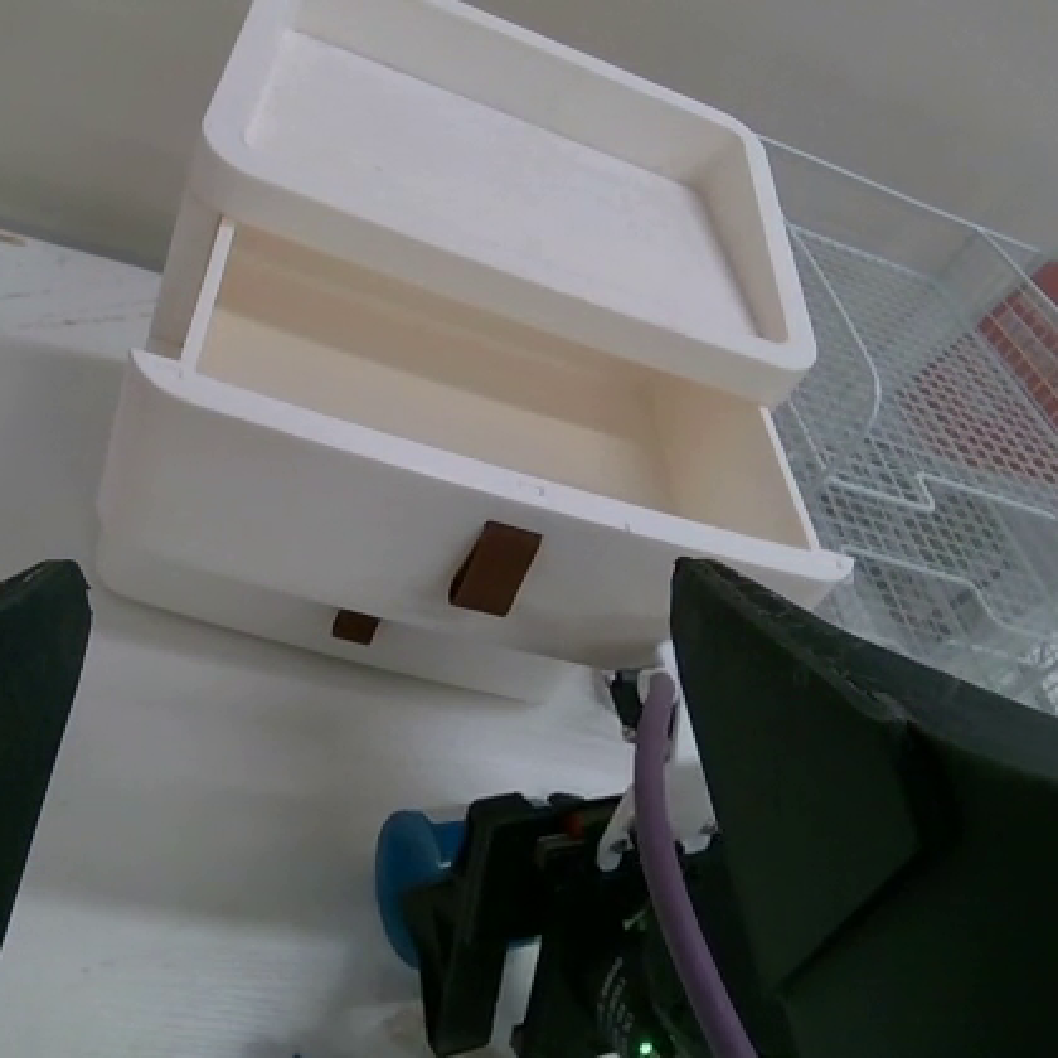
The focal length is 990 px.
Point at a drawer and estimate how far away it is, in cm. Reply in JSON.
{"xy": [333, 439], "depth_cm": 30.7}
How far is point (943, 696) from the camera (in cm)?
8.9
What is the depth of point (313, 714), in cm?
50.7
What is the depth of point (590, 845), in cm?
32.3
